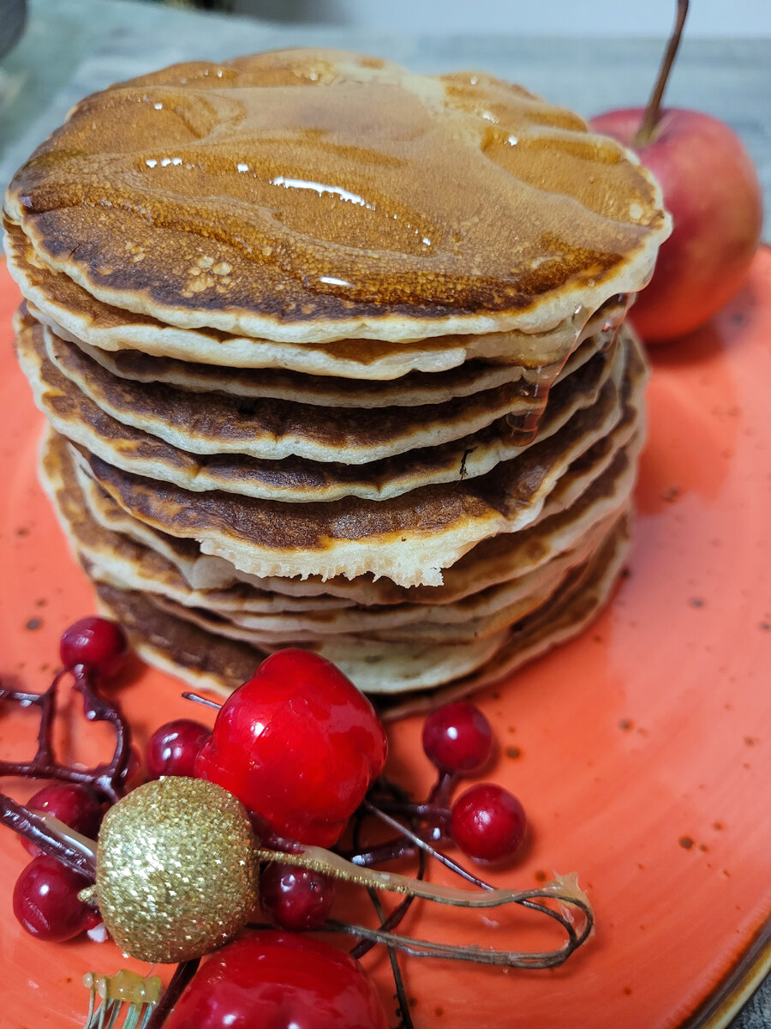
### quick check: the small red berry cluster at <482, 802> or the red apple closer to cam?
The small red berry cluster is nearer the lens.

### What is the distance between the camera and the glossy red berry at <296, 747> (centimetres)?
It's 15.4 cm away.

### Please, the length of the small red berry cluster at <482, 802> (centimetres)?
Maybe 2.5 cm.

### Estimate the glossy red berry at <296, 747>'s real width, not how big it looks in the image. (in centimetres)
Approximately 2.7 cm.

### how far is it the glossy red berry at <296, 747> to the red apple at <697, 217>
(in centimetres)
Roughly 15.5 cm in a straight line.

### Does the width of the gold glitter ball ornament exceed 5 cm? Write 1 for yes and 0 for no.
0

